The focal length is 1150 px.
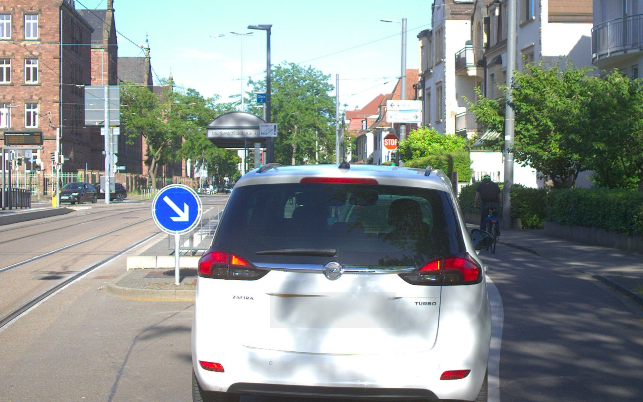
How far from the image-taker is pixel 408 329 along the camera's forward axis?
6.39 meters

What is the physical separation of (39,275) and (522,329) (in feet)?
29.9

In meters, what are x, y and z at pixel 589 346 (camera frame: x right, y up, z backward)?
(2.64, -1.45, -11.21)

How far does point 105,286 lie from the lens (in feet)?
53.5

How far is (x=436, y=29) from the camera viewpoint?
246 ft

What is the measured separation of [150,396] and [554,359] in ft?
12.9

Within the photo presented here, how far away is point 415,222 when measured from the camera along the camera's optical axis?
253 inches

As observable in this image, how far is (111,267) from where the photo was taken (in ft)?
65.8

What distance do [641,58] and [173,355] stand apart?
29.9 m

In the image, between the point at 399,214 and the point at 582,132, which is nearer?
the point at 399,214

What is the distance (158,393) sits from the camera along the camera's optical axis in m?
8.19

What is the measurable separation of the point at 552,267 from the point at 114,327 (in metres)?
11.1

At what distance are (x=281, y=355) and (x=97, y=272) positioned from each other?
515 inches

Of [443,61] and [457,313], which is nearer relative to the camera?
[457,313]

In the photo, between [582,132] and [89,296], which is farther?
[582,132]

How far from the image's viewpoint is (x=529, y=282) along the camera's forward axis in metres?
17.9

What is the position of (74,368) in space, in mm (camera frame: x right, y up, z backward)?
(-1992, -1384, -9324)

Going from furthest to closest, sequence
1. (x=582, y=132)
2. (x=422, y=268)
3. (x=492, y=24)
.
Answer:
(x=492, y=24), (x=582, y=132), (x=422, y=268)

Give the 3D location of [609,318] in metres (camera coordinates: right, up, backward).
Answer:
(3.41, -1.42, -13.47)

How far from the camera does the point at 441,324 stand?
641 centimetres

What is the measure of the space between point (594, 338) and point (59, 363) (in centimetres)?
545

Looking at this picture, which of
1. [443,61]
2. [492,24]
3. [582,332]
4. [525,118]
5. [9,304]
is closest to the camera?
[582,332]

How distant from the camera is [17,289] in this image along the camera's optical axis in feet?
52.7
